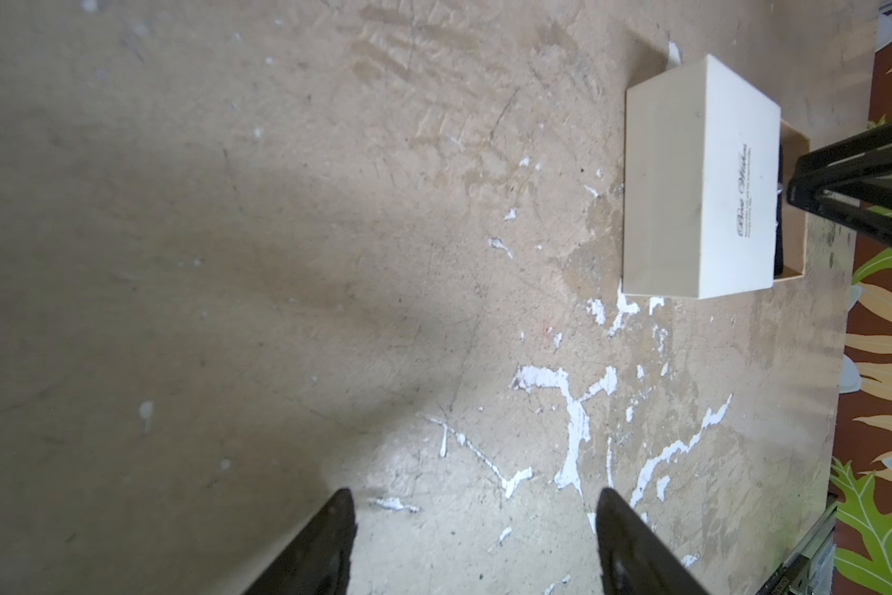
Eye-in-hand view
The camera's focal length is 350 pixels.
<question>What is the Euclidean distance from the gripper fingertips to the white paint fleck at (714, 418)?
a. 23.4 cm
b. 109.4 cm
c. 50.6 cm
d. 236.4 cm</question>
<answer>a.</answer>
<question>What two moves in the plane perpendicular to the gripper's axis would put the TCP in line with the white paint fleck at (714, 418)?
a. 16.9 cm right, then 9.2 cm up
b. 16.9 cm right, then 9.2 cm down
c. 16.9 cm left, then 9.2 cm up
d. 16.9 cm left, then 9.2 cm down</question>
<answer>b.</answer>
